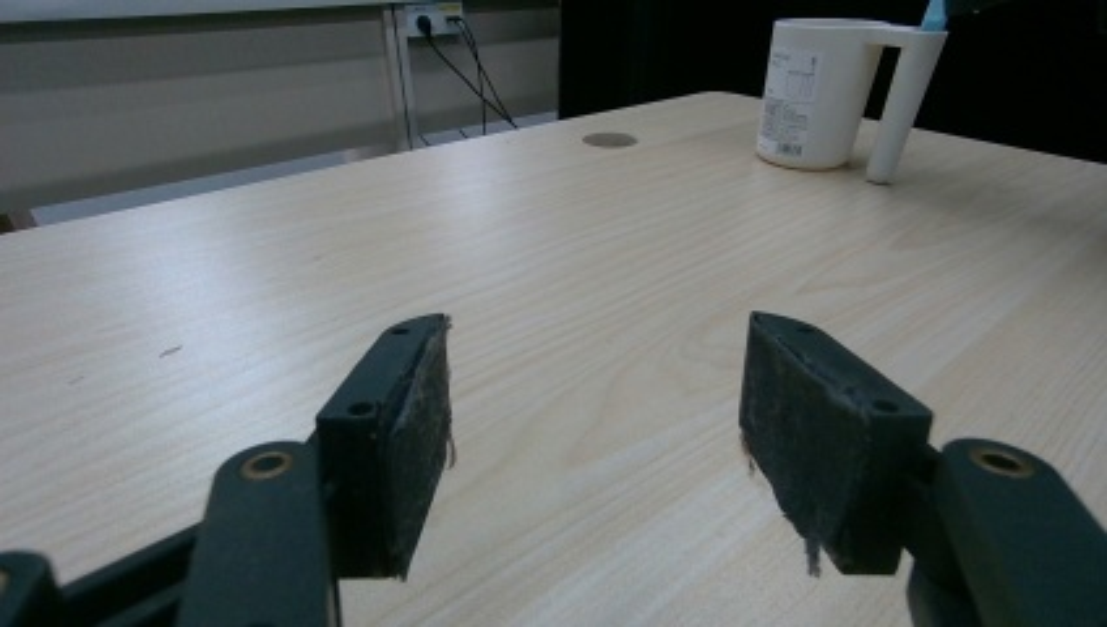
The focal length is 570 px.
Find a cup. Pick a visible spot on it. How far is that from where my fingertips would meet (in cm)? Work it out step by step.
Where the fingertips would meet: pixel (602, 351), depth: about 11.4 cm
Cup: pixel (813, 90), depth: about 38.8 cm
Ahead = object depth - fingertip depth = 38.8 - 11.4 = 27.4 cm
Right of the fingertips: about 16.9 cm
Down from the fingertips: about -16.2 cm
Distance = sqrt(ahead^2 + right^2 + down^2) = sqrt(27.4^2 + 16.9^2 + (-16.2)^2) = 36.0 cm
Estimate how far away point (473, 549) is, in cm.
15.5
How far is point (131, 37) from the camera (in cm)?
105.9
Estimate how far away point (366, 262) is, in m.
0.29
